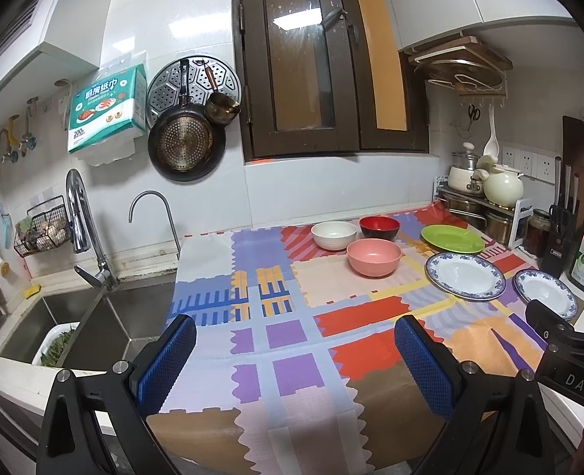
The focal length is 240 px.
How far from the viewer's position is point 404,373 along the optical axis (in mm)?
273

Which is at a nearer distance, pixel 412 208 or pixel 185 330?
pixel 185 330

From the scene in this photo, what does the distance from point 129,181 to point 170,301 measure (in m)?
0.382

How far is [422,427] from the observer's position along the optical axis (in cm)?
19.1

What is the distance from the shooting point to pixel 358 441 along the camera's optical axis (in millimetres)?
195

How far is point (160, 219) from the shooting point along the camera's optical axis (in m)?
0.660

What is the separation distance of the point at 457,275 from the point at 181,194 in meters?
0.777

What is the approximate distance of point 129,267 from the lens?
0.657 meters

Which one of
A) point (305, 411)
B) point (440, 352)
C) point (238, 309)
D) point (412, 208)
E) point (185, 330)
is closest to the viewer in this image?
point (440, 352)

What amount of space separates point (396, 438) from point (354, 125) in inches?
29.53

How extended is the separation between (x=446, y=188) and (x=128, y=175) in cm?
110.9

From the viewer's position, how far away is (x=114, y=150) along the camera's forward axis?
19.13 inches

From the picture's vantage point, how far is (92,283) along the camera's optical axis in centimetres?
49.6

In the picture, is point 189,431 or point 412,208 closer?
point 189,431

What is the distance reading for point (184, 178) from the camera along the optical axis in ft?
2.032

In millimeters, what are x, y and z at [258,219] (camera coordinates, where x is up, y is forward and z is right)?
(57, 741, -104)

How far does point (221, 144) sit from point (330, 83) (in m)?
0.375

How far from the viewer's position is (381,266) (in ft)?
1.563

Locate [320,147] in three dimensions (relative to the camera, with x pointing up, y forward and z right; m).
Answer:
(0.278, 0.700, 0.087)

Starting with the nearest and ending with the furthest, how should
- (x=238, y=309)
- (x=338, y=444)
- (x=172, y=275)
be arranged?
1. (x=338, y=444)
2. (x=238, y=309)
3. (x=172, y=275)

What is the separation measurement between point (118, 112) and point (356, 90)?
751mm

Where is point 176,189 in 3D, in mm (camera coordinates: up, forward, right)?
(144, 645, -341)
